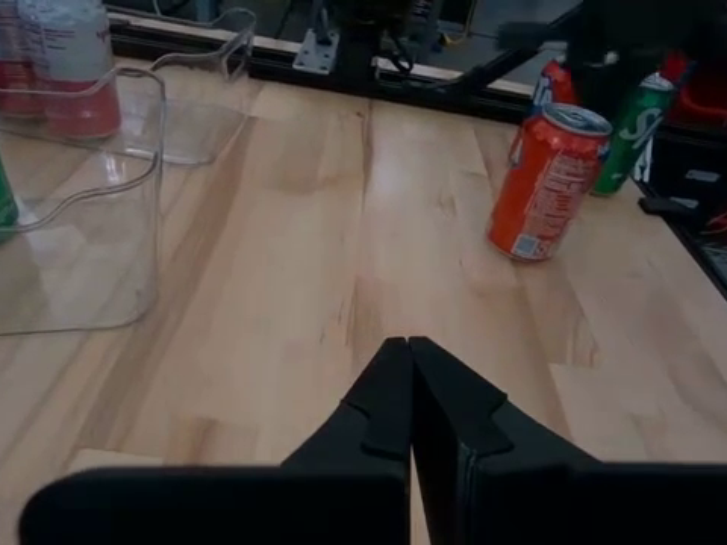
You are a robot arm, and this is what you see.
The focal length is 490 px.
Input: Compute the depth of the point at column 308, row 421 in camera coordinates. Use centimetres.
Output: About 27.9 centimetres.
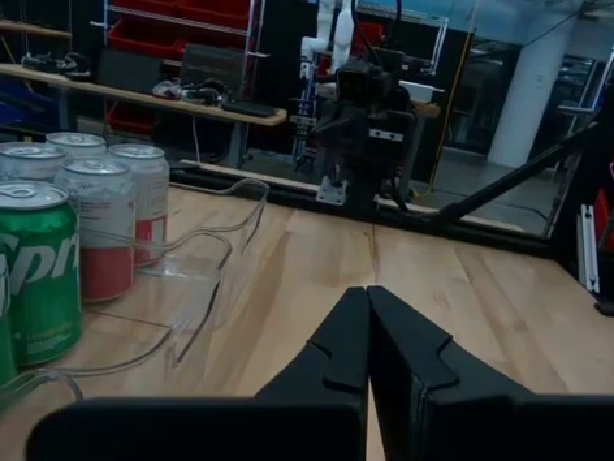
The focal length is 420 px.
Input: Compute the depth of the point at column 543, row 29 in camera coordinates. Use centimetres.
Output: About 413.6 centimetres.
